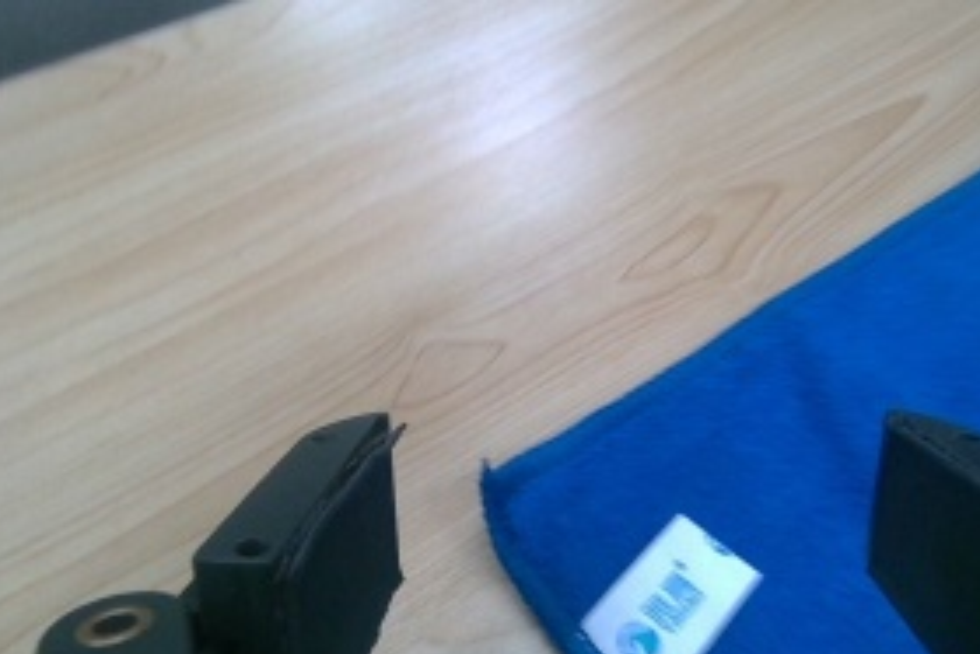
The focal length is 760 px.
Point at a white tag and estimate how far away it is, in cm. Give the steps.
Location: (652, 624)
Endpoints: (625, 577), (708, 642)
Size in pixels = √((708 − 625)² + (642 − 577)²) = 105 px
Physical size ≈ 2.0 cm
Distance = focal length × physical size ÷ size in pixels = 760 × 2.0 ÷ 105 = 14.5 cm
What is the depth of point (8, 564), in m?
0.155
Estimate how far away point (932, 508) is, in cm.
8.9
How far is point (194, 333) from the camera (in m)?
0.189
